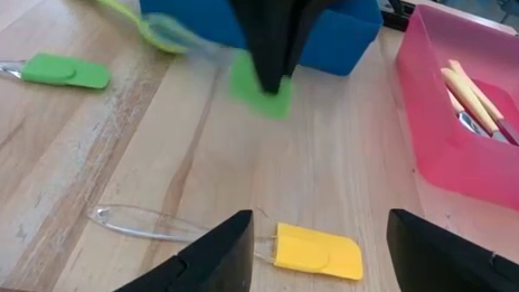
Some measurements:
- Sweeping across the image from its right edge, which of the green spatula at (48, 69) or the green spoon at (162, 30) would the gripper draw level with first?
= the green spoon
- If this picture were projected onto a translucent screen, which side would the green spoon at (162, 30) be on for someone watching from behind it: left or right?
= right
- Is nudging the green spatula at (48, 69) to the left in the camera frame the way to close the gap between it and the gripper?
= no
